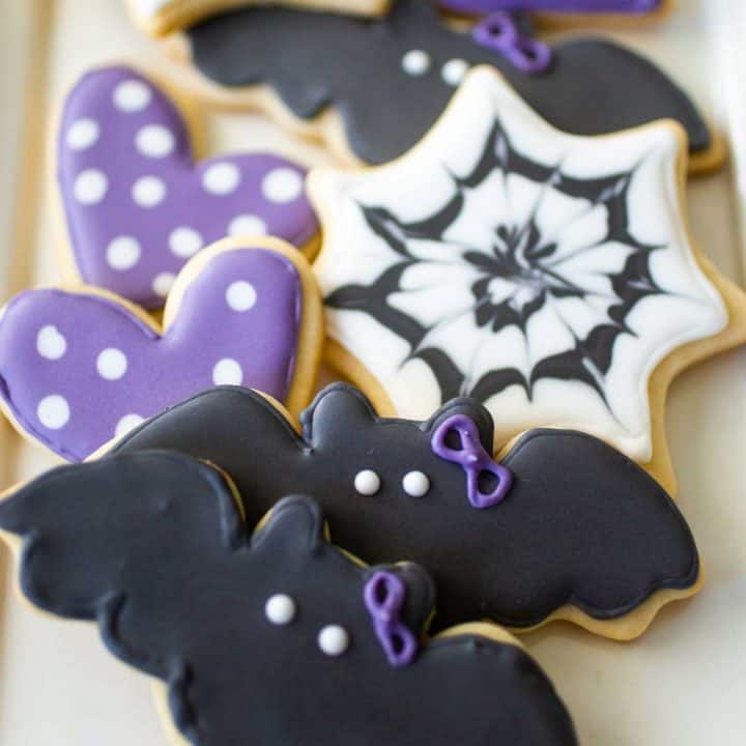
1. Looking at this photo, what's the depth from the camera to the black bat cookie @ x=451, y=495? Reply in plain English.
Its depth is about 319 mm.
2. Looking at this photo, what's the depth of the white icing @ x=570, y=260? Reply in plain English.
Its depth is about 356 mm.
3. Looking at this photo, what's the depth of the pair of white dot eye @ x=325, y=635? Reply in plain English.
Its depth is about 299 mm.
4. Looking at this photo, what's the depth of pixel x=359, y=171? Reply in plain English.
Its depth is about 367 mm.
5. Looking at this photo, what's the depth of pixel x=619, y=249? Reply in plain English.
Its depth is about 357 mm.
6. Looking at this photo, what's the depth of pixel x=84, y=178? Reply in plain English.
Its depth is about 369 mm.
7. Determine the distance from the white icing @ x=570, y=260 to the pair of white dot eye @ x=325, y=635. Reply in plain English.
Somewhere around 98 mm.
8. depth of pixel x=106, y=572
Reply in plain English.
Roughly 303 mm.
